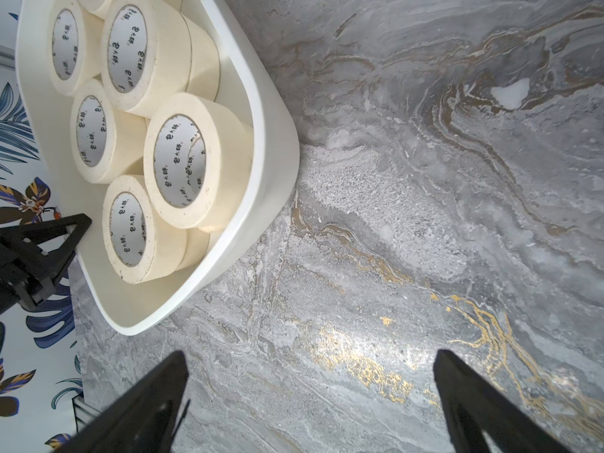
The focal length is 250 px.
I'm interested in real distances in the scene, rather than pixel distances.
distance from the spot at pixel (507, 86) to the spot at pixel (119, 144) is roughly 37.5 cm
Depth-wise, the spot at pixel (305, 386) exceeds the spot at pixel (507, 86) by 10.0 cm.
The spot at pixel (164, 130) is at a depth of 24.5 cm.
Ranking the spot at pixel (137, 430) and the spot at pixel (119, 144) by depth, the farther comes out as the spot at pixel (119, 144).
